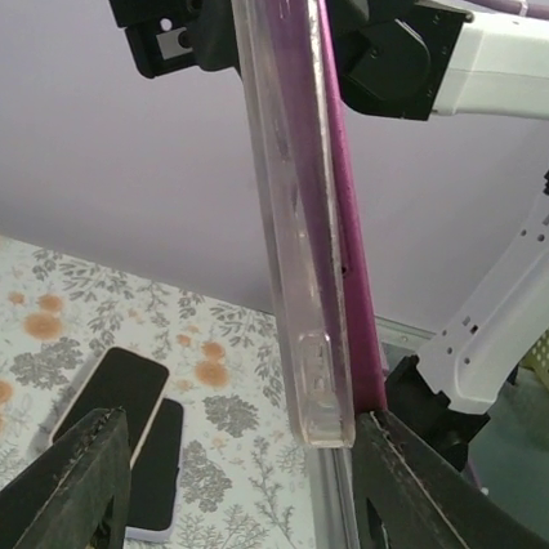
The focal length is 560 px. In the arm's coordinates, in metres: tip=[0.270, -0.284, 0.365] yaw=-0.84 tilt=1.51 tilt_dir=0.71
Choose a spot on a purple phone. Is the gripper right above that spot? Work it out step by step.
Purple phone: pixel (357, 293)
Where the gripper would land: (242, 439)
Gap right in the picture ~ 0.008 m
Gap up in the picture ~ 0.002 m
Picture right, in the arm's axes = (cos(yaw), sin(yaw)) = (cos(-0.84), sin(-0.84)) = (0.667, -0.745)
Picture up, in the arm's axes = (-sin(yaw), cos(yaw)) = (0.745, 0.667)
Move = gap right * picture right + gap up * picture up = 0.008 * (0.667, -0.745) + 0.002 * (0.745, 0.667) = (0.007, -0.005) m
Target = tip + move = (0.270, -0.284) + (0.007, -0.005) = (0.277, -0.289) m
Length of the move = sqrt(0.007**2 + (-0.005)**2) = 0.009 m
Lined up (within 0.02 m)? 0.009 < 0.02, so yes
